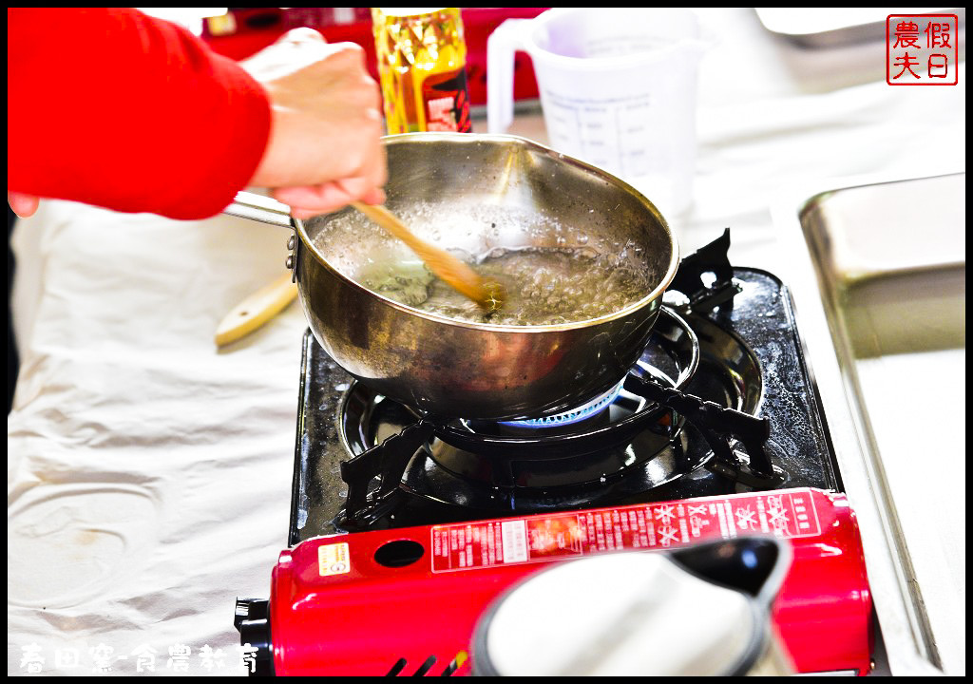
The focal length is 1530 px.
From where the camera sits, does the metal pot near (473, 348) lie nearer than the stainless steel tray near (895, 388)?
Yes
From where the camera sits, does the red sleeve near (127, 113) lie nearer than the wooden spatula near (441, 260)?
Yes
From where the camera sits, does pixel (72, 57) lie nearer than the bottle with yellow label near (422, 68)?
Yes
From where the camera sits, does pixel (848, 96) lie nearer than the white plastic measuring cup near (609, 91)?
No
From where the camera sits, does pixel (337, 147) lie nearer than pixel (963, 171)?
Yes
